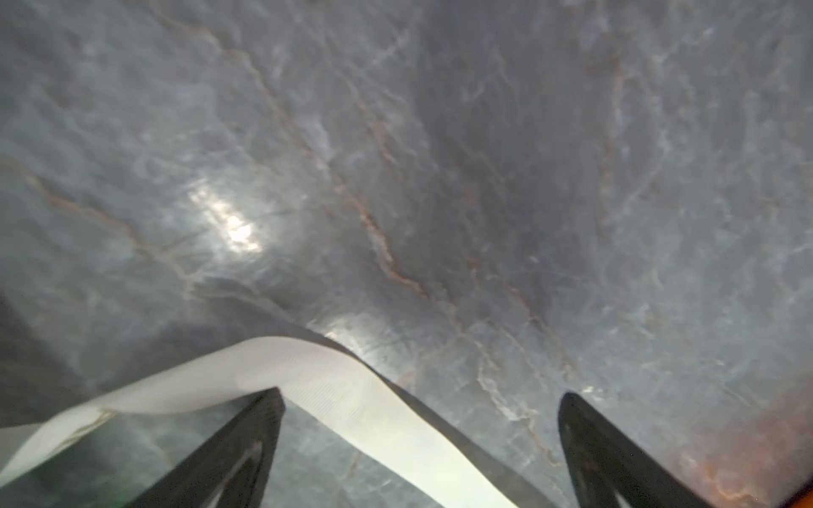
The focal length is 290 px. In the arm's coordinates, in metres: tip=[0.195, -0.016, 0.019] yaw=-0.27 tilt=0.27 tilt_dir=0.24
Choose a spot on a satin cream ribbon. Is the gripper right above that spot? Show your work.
Satin cream ribbon: at (323, 379)
Spot straight below the gripper: (400, 384)
Error right in the picture ≈ -0.027 m
Error up in the picture ≈ 0.007 m
Picture right, in the arm's axes = (cos(yaw), sin(yaw)) = (cos(-0.27), sin(-0.27)) = (0.964, -0.267)
Picture up, in the arm's axes = (-sin(yaw), cos(yaw)) = (0.267, 0.964)
Move = error right × picture right + error up × picture up = -0.027 × (0.964, -0.267) + 0.007 × (0.267, 0.964) = (-0.024, 0.014) m
New position = tip + move = (0.195, -0.016) + (-0.024, 0.014) = (0.171, -0.002) m
Length of the move = √((-0.024)² + 0.014²) = 0.028 m
Lined up (within 0.02 m)? 0.028 ≥ 0.02, so no
